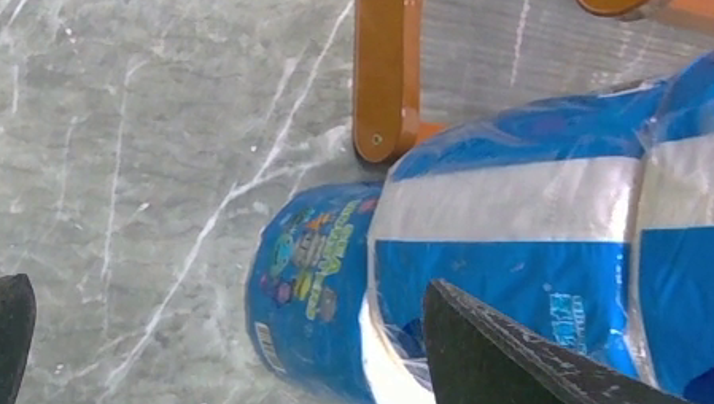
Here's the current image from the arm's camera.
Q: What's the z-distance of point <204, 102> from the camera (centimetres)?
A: Estimated at 32.1 cm.
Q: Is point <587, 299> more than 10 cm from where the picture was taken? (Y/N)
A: Y
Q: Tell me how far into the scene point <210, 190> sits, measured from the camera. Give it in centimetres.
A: Looks like 32.2 cm.
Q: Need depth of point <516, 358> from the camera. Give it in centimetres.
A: Maybe 10.5 cm.
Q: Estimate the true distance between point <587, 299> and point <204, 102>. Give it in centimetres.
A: Roughly 20.9 cm in a straight line.
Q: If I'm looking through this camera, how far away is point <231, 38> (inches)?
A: The camera is 13.0 in from point <231, 38>.
